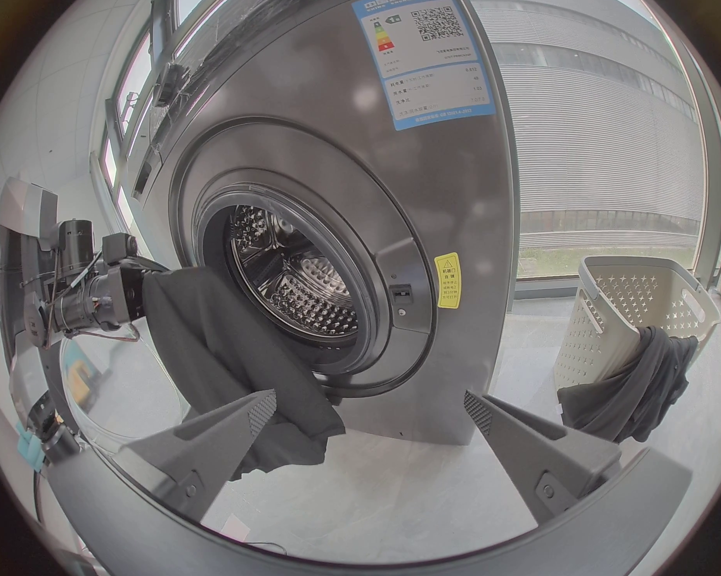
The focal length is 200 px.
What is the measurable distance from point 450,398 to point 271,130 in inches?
15.48

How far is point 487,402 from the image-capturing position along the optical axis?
0.073m

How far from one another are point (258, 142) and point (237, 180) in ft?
0.184

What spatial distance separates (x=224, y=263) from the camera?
340 mm

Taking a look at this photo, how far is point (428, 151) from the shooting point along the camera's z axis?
11.5 cm

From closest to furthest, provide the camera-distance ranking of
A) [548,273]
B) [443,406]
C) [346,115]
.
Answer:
[346,115] → [443,406] → [548,273]

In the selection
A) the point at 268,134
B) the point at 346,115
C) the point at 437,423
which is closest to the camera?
the point at 346,115

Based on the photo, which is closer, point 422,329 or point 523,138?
point 422,329

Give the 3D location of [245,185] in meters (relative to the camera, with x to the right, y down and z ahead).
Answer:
(-0.123, -0.109, 0.184)

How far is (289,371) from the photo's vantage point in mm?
224

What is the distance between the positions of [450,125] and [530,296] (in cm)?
90.7

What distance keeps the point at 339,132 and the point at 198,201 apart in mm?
230

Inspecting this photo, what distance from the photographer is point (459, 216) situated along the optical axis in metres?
0.133

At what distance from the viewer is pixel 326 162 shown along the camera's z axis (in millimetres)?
144

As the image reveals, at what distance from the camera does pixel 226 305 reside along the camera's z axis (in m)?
0.190

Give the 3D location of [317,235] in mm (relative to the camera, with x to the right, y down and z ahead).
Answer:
(-41, -50, 186)

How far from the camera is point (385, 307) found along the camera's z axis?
21.6cm

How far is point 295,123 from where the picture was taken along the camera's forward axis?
0.423ft

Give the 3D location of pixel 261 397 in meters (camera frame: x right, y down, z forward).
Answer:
(-0.048, 0.053, 0.084)

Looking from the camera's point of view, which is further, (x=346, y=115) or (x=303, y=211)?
(x=303, y=211)

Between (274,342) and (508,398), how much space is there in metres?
0.609

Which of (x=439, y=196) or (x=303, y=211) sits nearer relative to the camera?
(x=439, y=196)
